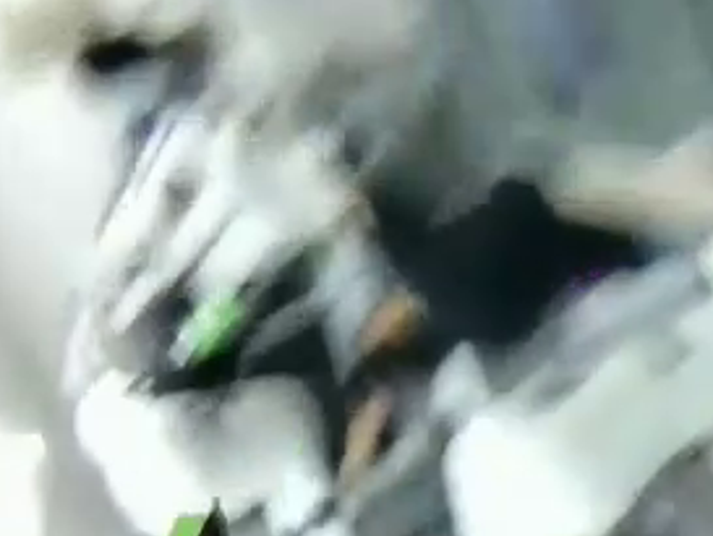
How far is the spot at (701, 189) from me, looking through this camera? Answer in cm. 75.0 centimetres
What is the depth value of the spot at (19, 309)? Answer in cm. 516.7 centimetres
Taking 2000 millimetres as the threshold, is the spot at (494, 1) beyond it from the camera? No
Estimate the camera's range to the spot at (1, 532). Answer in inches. 140.8 inches
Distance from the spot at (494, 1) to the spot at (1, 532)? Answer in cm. 339.6 centimetres
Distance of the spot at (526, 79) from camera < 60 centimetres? No
